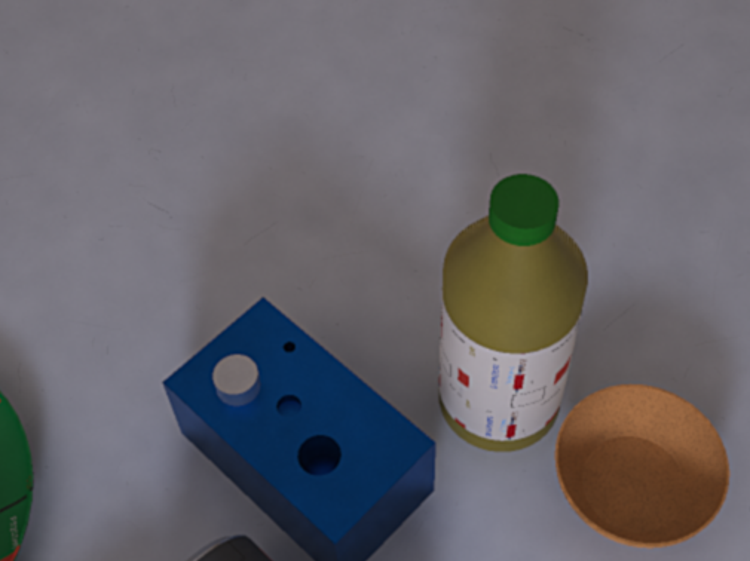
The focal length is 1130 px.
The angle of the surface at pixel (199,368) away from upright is 90 degrees.
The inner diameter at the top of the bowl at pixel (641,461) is 86 mm.
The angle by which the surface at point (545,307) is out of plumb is 30 degrees.
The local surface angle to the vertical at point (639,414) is 35 degrees.
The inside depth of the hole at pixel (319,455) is 23 mm.
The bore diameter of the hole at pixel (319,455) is 21 mm.
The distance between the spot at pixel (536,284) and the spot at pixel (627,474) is 157 mm.
